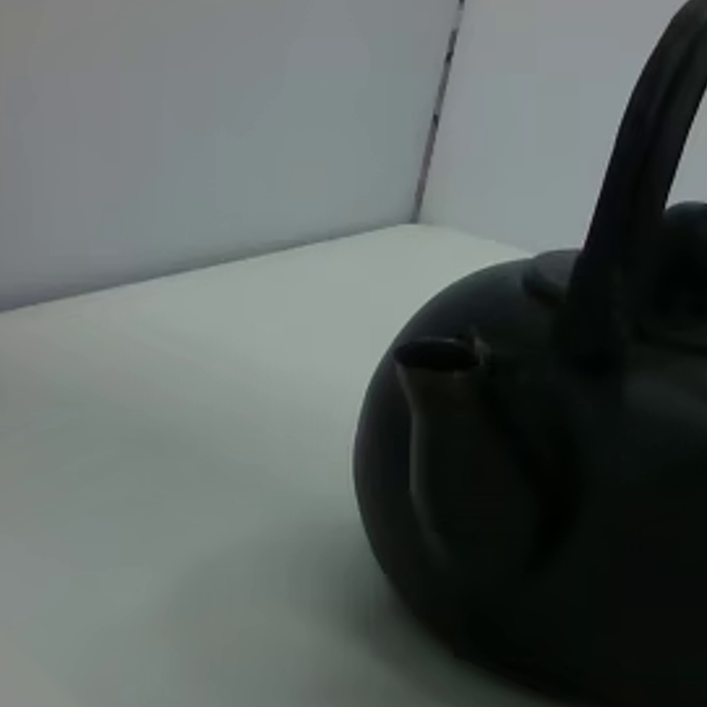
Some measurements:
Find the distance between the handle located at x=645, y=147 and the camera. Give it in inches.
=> 12.5 inches or so.
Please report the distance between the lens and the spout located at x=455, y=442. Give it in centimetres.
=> 30.3 centimetres from the camera.
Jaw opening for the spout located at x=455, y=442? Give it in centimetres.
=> Close to 2.0 centimetres.
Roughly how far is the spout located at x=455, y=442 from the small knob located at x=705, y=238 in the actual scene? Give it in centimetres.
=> Approximately 9.0 centimetres.
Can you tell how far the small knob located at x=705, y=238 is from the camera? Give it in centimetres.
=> The small knob located at x=705, y=238 sits about 35.1 centimetres away.
